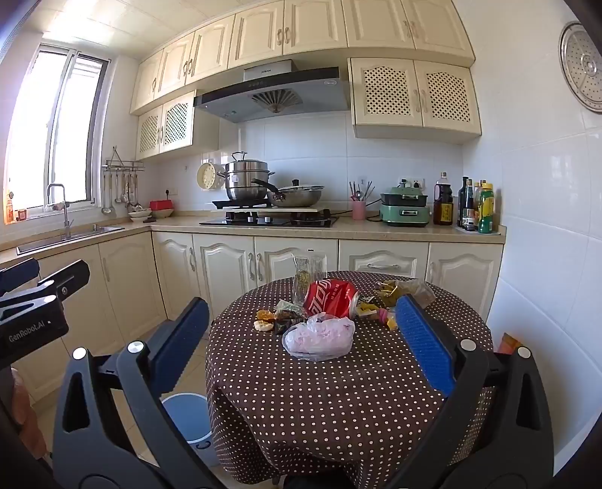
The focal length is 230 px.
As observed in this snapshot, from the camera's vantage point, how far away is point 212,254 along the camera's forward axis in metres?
1.19

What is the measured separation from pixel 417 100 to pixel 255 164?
98.4 cm

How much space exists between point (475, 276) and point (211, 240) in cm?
132.7

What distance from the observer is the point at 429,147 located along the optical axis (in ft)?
4.11

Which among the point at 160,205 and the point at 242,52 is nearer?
the point at 242,52

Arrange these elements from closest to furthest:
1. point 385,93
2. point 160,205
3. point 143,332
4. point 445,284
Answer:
point 445,284
point 385,93
point 143,332
point 160,205

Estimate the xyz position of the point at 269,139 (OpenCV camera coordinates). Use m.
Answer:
(-0.235, -0.663, 1.559)

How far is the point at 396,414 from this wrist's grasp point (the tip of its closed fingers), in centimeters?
22.5

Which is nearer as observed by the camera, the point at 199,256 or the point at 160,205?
the point at 199,256

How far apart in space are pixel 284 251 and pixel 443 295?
2.375 feet

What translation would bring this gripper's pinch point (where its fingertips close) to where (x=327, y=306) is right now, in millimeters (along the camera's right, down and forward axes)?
(45, 101, 291)

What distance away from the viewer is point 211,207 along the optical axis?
5.886 ft

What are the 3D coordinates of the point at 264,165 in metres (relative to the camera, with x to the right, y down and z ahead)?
(-0.230, -0.406, 1.365)

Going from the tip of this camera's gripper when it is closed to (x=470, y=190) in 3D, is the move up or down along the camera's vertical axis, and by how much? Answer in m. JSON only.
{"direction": "up", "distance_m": 0.241}

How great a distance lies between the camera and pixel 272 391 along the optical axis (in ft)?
0.81

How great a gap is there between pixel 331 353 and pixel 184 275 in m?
1.25

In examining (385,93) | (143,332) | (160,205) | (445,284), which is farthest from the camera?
(160,205)

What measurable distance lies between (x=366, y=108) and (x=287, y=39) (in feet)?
2.04

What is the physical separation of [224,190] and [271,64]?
3.313 feet

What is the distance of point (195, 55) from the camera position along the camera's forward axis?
3.864 feet

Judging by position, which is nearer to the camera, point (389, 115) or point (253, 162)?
point (389, 115)

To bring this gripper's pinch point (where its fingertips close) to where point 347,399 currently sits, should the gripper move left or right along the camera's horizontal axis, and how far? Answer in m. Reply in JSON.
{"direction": "right", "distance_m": 0.055}

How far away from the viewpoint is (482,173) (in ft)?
3.13

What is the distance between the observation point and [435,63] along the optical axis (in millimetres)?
865

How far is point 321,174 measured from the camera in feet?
4.90

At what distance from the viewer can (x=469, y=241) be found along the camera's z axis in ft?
2.71

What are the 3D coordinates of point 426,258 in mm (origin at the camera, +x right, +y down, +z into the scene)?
(533, 112, 902)
